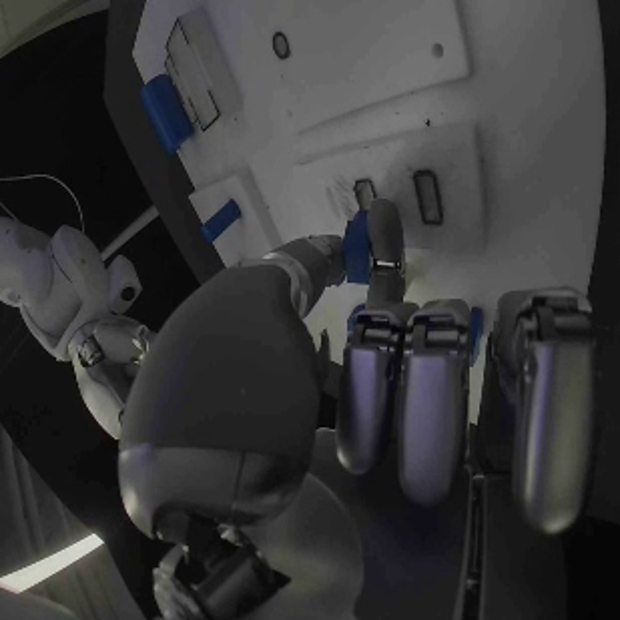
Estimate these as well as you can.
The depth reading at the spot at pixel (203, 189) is 277 mm.
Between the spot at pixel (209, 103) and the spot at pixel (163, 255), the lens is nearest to the spot at pixel (209, 103).
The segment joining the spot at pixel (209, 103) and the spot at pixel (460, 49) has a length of 164 mm.
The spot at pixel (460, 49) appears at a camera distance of 70 mm.
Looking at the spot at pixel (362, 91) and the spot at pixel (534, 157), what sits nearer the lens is the spot at pixel (534, 157).
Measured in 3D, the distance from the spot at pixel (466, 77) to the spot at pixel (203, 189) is 270 mm.
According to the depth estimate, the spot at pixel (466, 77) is 75 mm from the camera.
